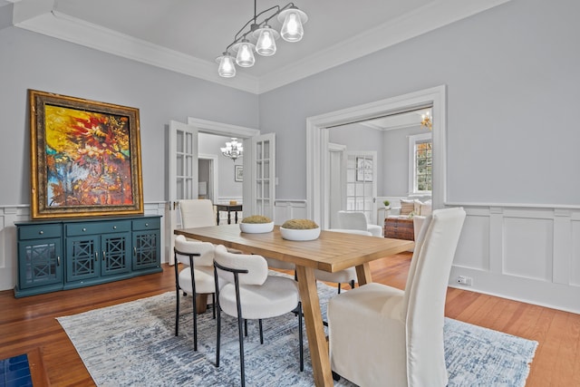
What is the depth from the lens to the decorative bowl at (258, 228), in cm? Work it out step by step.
Edges: (240, 229), (273, 227)
True span parallel to the image plane ≈ 27.0 cm
Span in the image = sqrt((273 - 240)^2 + (229 - 227)^2) = 33 px
Focal length ≈ 310 px
Depth = focal length * true span / span in the image = 310 * 27.0 / 33 = 253.6 cm
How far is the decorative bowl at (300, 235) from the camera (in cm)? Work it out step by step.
Edges: (280, 234), (320, 234)
True span parallel to the image plane ≈ 26.9 cm
Span in the image = 320 - 280 = 40 px
Depth = focal length * true span / span in the image = 310 * 26.9 / 40 = 208.5 cm
